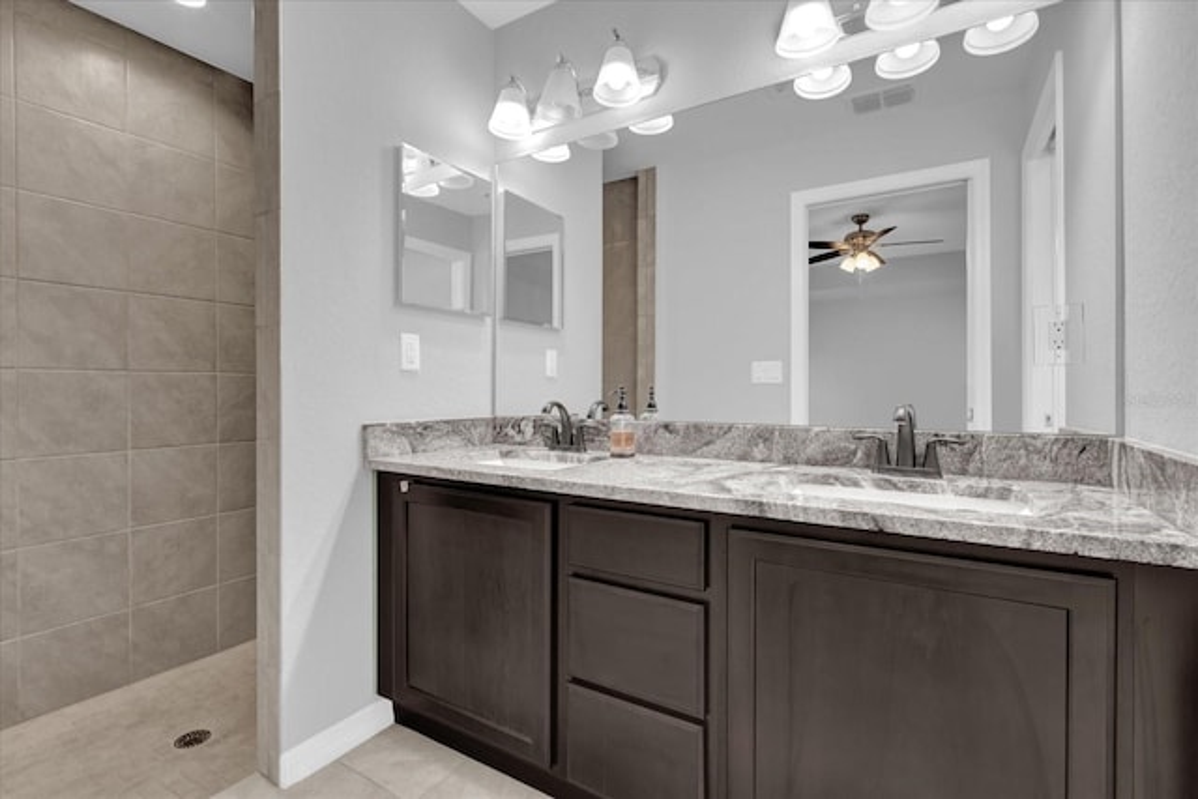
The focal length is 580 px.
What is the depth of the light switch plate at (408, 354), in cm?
196.6
